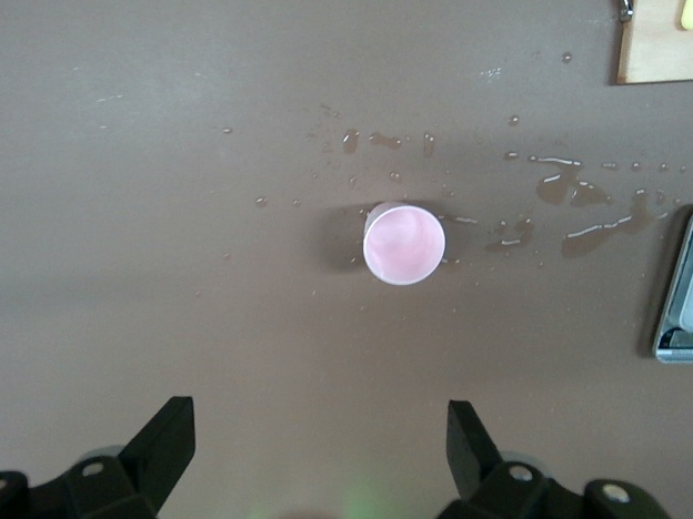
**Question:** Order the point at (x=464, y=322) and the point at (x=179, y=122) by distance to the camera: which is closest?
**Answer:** I'd say the point at (x=179, y=122).

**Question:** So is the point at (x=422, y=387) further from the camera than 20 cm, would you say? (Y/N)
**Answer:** Y

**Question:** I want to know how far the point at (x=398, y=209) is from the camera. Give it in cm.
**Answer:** Estimated at 40.8 cm.

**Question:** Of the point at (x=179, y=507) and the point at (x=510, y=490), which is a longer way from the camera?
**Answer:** The point at (x=179, y=507) sits farther back.

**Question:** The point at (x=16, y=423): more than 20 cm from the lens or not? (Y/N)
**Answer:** Y

